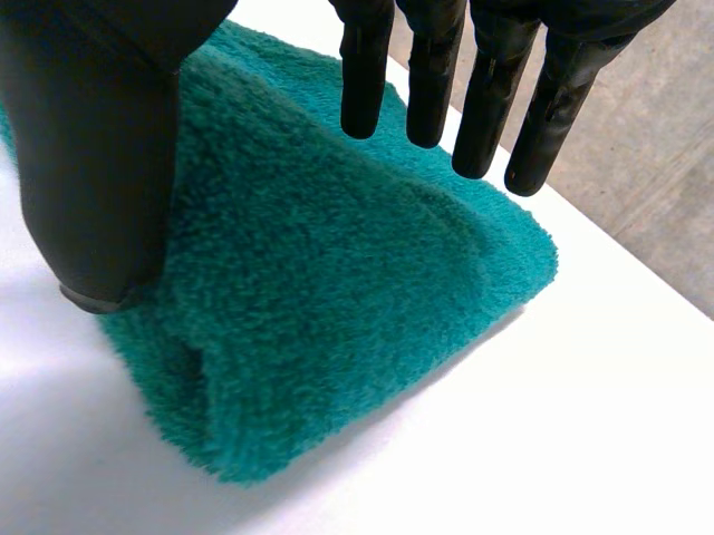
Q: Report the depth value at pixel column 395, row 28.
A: 82.4 cm.
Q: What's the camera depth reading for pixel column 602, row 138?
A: 59.9 cm.
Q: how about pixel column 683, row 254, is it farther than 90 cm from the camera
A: No.
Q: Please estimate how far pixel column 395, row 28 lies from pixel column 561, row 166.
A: 42.1 cm.
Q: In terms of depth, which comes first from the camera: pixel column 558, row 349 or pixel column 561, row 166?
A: Pixel column 558, row 349.
